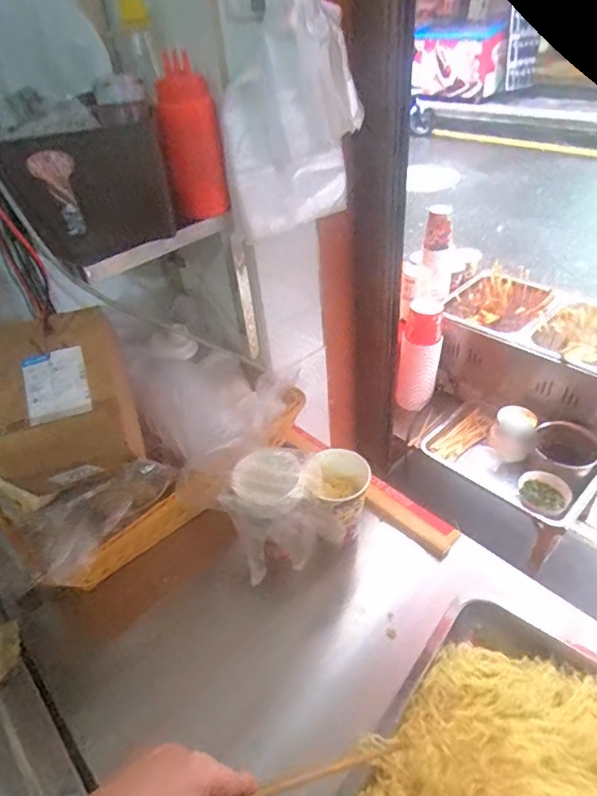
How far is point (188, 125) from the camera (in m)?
0.61
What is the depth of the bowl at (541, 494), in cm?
117.4
